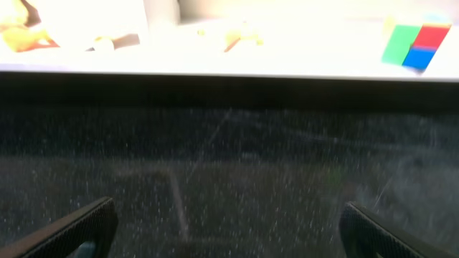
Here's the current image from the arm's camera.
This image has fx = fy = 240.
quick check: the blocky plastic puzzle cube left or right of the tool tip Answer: right
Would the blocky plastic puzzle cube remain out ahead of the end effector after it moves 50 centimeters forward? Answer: No.
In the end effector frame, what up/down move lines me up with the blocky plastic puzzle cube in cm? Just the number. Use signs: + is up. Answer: +4.2
